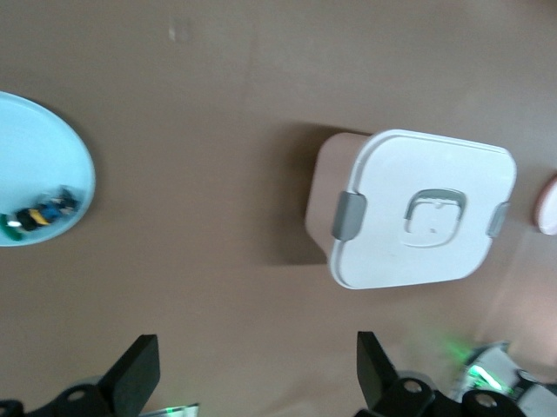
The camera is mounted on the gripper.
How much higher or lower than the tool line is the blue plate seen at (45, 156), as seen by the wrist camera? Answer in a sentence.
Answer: Offset is 10.8 cm up.
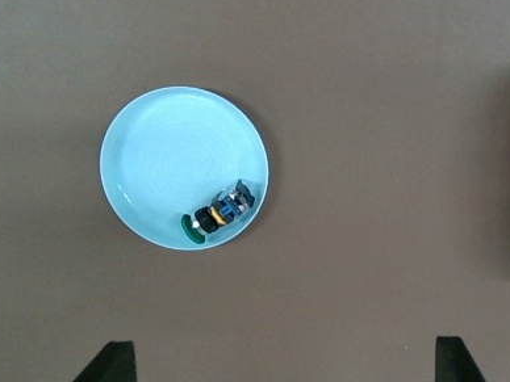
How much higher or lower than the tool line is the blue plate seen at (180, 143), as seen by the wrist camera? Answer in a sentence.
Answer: Offset is 4.1 cm up.
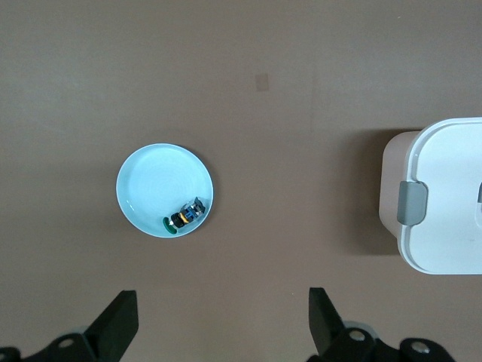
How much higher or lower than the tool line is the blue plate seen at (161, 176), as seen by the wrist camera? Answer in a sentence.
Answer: Offset is 4.1 cm up.
